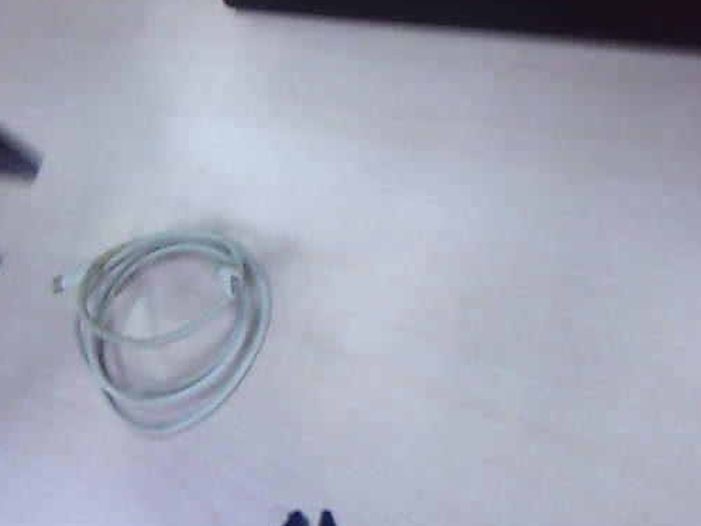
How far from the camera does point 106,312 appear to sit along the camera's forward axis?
0.960ft

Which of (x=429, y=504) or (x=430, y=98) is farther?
(x=430, y=98)

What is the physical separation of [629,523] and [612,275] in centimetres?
7.9

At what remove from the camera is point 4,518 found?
0.907 ft

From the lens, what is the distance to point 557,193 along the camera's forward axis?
0.764ft

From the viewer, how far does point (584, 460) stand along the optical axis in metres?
0.20

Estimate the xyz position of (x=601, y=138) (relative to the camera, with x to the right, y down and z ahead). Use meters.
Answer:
(0.092, -0.046, 0.233)

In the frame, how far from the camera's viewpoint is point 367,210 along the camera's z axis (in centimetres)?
26.0

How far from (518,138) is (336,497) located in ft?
0.49

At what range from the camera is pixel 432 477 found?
217 mm

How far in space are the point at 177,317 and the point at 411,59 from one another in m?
0.15

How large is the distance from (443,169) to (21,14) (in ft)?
0.95

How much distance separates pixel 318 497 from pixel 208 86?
19.8cm

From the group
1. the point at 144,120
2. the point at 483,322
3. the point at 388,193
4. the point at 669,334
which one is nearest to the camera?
the point at 669,334

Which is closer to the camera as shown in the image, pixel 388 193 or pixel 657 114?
pixel 657 114

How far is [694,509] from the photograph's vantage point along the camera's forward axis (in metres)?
0.19

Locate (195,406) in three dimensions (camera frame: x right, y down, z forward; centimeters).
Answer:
(-6.2, 5.8, 26.0)

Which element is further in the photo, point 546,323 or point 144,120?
point 144,120

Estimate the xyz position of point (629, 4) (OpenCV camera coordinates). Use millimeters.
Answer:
(99, -92, 226)

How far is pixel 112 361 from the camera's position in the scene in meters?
0.28

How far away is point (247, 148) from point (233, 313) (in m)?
0.08

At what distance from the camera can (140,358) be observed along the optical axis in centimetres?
27.8

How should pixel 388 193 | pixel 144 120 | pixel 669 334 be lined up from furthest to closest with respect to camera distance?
pixel 144 120
pixel 388 193
pixel 669 334
